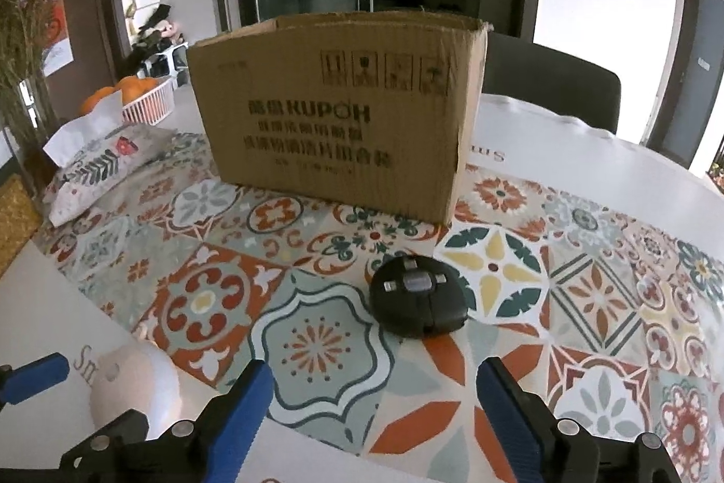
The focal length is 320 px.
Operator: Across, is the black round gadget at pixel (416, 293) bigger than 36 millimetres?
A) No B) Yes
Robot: B) Yes
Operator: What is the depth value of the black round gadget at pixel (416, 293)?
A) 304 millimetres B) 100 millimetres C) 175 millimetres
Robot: C) 175 millimetres
